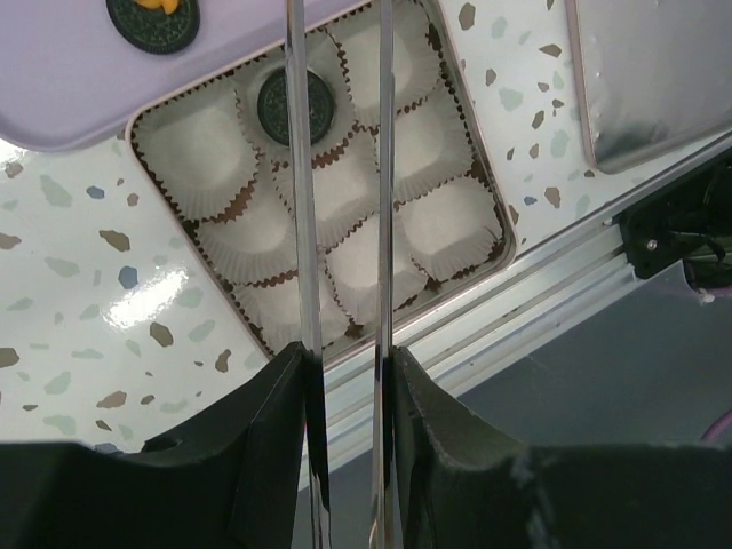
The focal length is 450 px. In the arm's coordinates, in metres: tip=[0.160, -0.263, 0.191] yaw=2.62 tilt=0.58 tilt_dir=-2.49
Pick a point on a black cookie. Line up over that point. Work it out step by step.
Black cookie: pixel (153, 31)
Where the gripper would land: (299, 246)
Gap right in the picture ~ -0.072 m
Gap up in the picture ~ 0.121 m
Picture right, in the arm's axes = (cos(yaw), sin(yaw)) = (cos(2.62), sin(2.62)) = (-0.867, 0.498)
Picture up, in the arm's axes = (-sin(yaw), cos(yaw)) = (-0.498, -0.867)
Move = gap right * picture right + gap up * picture up = -0.072 * (-0.867, 0.498) + 0.121 * (-0.498, -0.867) = (0.002, -0.141) m
Goal = tip + move = (0.160, -0.263) + (0.002, -0.141) = (0.162, -0.404) m
Length of the move = sqrt(0.002**2 + (-0.141)**2) = 0.141 m
Lined up to begin with (within 0.02 m)? 0.141 >= 0.02, so no
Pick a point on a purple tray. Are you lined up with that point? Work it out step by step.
Purple tray: pixel (74, 80)
Where the gripper would land: (299, 246)
Gap right in the picture ~ -0.119 m
Gap up in the picture ~ 0.097 m
Picture right, in the arm's axes = (cos(yaw), sin(yaw)) = (cos(2.62), sin(2.62)) = (-0.867, 0.498)
Picture up, in the arm's axes = (-sin(yaw), cos(yaw)) = (-0.498, -0.867)
Move = gap right * picture right + gap up * picture up = -0.119 * (-0.867, 0.498) + 0.097 * (-0.498, -0.867) = (0.055, -0.143) m
Goal = tip + move = (0.160, -0.263) + (0.055, -0.143) = (0.215, -0.406) m
Length of the move = sqrt(0.055**2 + (-0.143)**2) = 0.153 m
Lined up (within 0.02 m)? 0.153 >= 0.02, so no
